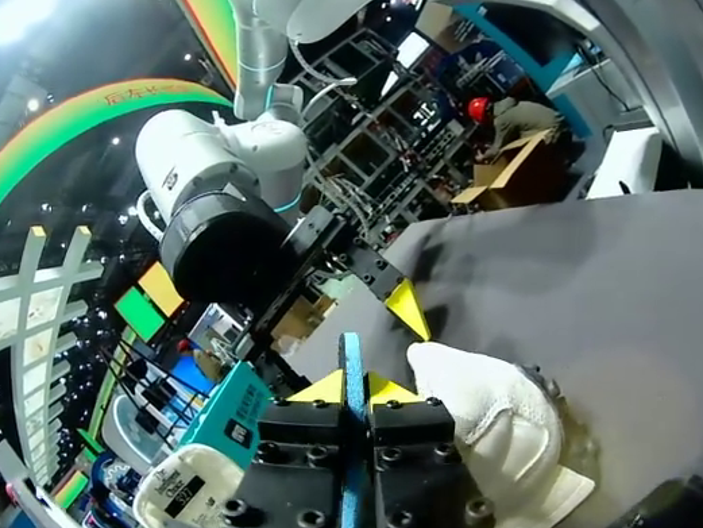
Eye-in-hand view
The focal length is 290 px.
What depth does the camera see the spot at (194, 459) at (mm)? About 121 millimetres.
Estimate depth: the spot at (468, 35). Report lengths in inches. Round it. About 117 inches.
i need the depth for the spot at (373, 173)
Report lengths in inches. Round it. About 93 inches.
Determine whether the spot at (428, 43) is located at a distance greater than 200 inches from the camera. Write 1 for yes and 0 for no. 0
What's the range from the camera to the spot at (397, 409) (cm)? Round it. About 8 centimetres.
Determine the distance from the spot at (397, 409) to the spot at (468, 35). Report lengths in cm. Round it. About 480 centimetres.
